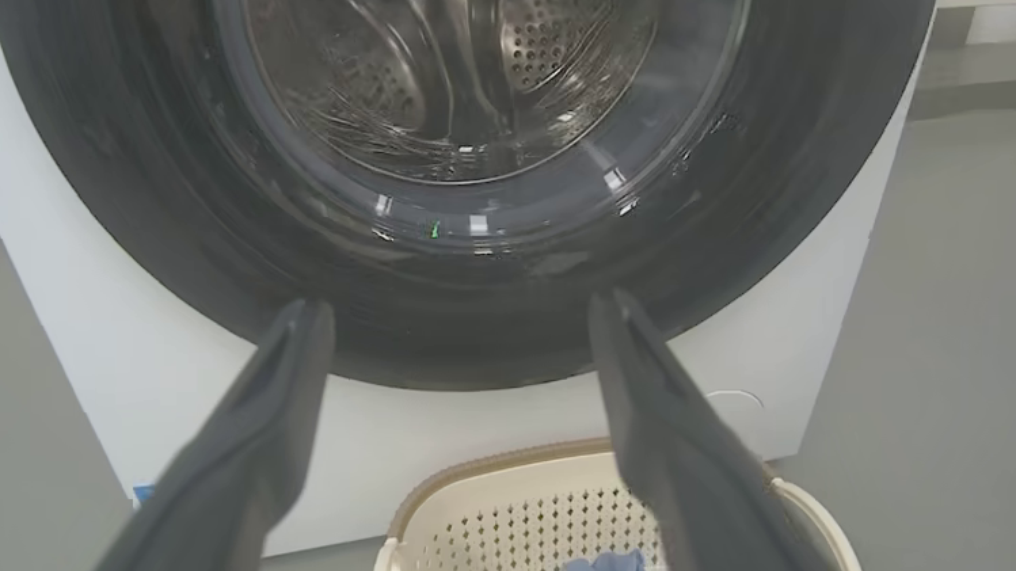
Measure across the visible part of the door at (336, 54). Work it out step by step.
Actual size ~ 46.1 cm
Opposite edges: (6, 54), (919, 54)
Size in the image = 919 - 6 = 913 px
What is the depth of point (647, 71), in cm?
42.7
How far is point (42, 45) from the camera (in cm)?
30.0
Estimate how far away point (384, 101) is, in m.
0.412
